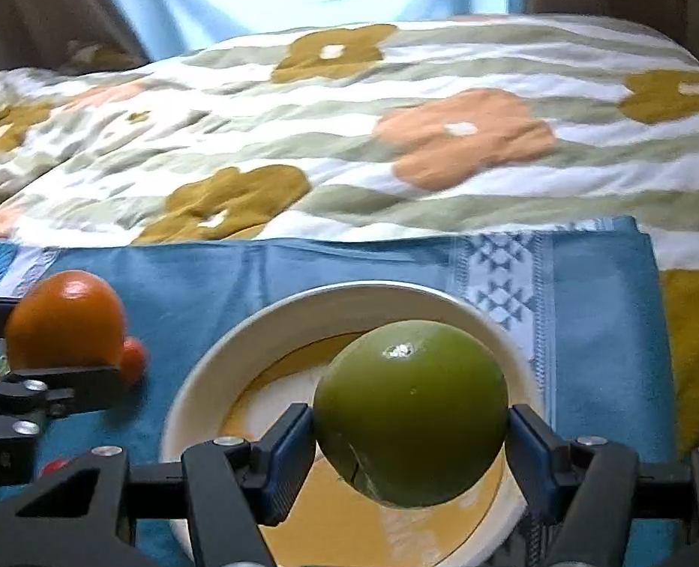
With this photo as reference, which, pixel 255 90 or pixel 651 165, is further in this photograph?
pixel 255 90

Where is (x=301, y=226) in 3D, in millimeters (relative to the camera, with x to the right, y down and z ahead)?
(-66, -78, 766)

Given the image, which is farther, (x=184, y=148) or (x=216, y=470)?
(x=184, y=148)

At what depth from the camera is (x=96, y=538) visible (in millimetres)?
62

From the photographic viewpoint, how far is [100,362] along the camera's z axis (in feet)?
0.664

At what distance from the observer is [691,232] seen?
23.24 inches

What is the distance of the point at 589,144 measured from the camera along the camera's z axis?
2.539 feet

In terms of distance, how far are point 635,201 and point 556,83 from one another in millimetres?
361

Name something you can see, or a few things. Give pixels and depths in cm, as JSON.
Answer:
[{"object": "green apple", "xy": [412, 415], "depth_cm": 12.1}]

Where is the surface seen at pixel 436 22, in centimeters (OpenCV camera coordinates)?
(18.4, -58.9, 115.4)

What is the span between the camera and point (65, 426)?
0.355 meters

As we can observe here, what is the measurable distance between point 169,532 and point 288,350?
0.135 metres

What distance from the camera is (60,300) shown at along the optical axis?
20.0 centimetres

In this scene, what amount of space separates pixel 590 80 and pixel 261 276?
787mm

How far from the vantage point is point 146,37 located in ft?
5.468

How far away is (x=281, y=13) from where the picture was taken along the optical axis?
60.95 inches

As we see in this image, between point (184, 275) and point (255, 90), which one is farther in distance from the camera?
point (255, 90)

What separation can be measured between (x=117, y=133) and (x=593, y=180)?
955 millimetres
